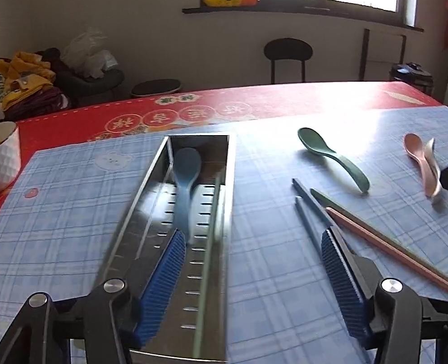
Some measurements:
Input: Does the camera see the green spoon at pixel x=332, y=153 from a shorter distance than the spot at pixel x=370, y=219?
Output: no
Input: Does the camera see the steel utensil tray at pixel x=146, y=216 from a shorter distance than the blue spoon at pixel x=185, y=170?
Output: yes
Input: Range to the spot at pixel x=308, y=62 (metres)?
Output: 1.354
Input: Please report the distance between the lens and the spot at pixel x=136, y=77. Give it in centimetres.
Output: 122.6
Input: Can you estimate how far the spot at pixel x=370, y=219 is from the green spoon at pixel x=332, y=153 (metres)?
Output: 0.114
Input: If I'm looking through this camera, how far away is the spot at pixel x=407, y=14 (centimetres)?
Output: 133.1
